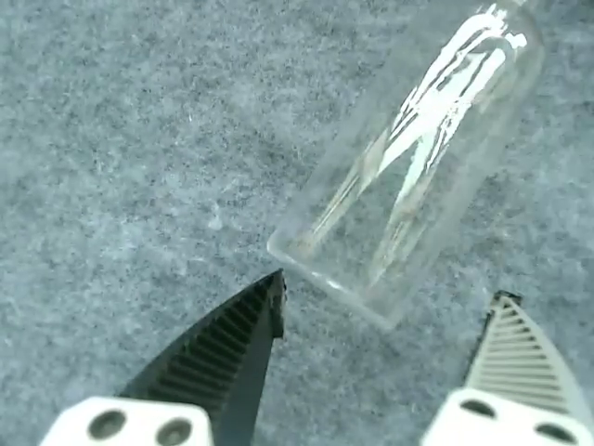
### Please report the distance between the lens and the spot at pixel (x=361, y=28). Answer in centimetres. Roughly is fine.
Approximately 15 cm

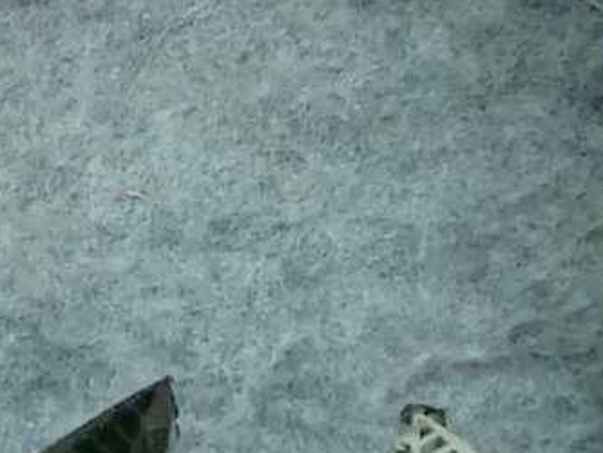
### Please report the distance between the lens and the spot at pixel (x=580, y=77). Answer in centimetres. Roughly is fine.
Approximately 17 cm

